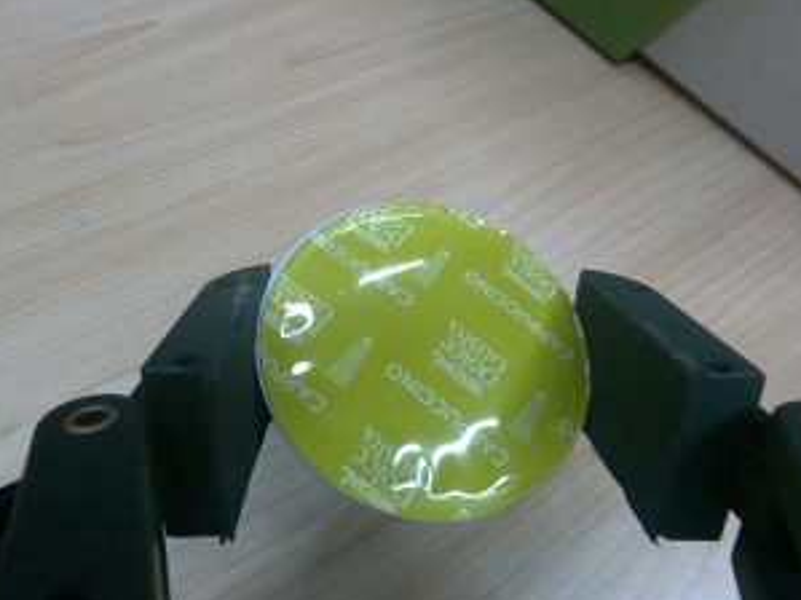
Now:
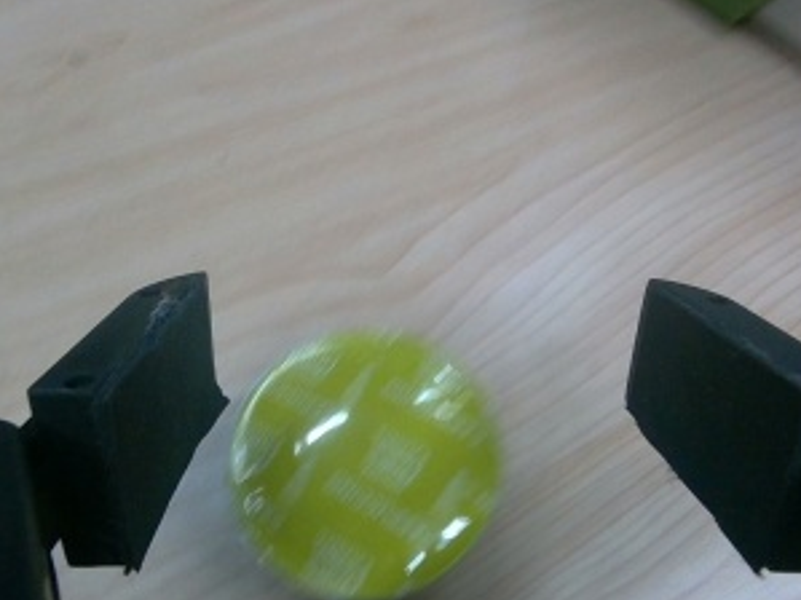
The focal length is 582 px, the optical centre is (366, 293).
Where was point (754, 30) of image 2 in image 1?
[641, 64]
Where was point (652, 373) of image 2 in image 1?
on the gripper
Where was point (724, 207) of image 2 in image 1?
[609, 259]
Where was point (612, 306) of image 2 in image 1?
hidden
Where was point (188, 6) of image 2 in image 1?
[54, 40]
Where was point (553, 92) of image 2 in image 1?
[441, 135]
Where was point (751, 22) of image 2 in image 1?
[637, 58]
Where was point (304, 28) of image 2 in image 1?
[181, 65]
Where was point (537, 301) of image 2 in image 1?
hidden
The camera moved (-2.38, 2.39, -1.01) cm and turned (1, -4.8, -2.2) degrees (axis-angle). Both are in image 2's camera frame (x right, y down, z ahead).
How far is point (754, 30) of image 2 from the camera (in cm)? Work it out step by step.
Match in image 1: (641, 64)
Lens distortion: small
Corrected for the turn = (641, 64) rotated by (-1, 4.8, 2.2) degrees = (710, 78)
Parallax in y = 78 - 30 = 48 px
Pixels from centre = 78 - 293 = -215 px
Depth = (focal length × move down - pixels from centre × move ahead) / parallax = (582 × 2.39 - (-215) × (-1.01)) / 48 = (1390.98 - 217.15) / 48 = 1173.83 / 48 = 24.5 cm
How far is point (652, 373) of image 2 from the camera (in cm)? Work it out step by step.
Match in image 1: it moves with the camera, so can't triangulate
Estimated depth ≈ 9.8 cm
